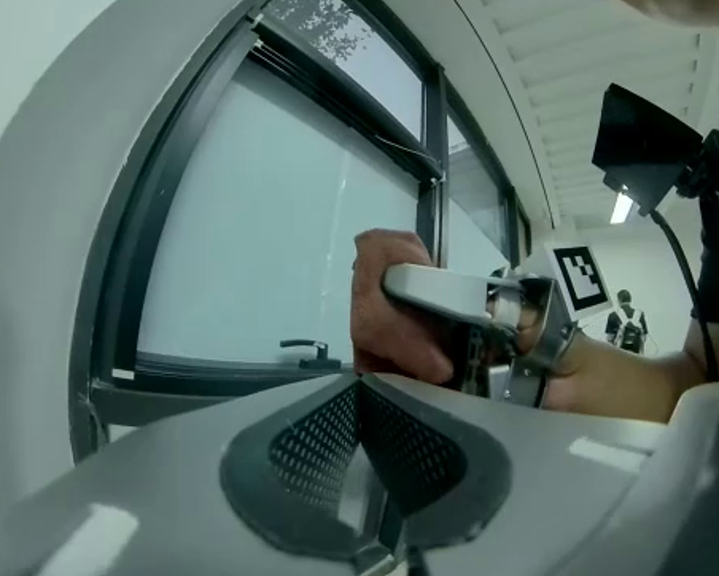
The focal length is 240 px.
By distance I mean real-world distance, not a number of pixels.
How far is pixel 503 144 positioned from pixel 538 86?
0.582 m

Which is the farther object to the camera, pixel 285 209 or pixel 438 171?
pixel 438 171

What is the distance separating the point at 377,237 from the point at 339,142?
0.644m

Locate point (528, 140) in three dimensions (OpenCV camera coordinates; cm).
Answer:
(150.2, -125.6, 160.7)

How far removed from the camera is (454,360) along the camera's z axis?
183mm

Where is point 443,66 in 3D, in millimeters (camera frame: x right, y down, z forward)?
(536, -1387, 1096)

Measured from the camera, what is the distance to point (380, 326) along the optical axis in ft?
0.570

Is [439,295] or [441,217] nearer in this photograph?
[439,295]

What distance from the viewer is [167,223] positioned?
1.246 feet

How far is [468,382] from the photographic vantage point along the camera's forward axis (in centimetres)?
18.1

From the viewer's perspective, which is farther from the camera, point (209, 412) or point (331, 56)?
point (331, 56)

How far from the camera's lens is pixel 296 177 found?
1.889ft

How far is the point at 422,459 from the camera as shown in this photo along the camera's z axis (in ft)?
0.243

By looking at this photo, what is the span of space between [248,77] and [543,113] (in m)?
2.148

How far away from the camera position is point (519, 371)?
165 millimetres

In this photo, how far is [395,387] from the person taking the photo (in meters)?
0.099

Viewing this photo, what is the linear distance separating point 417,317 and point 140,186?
1.457 ft
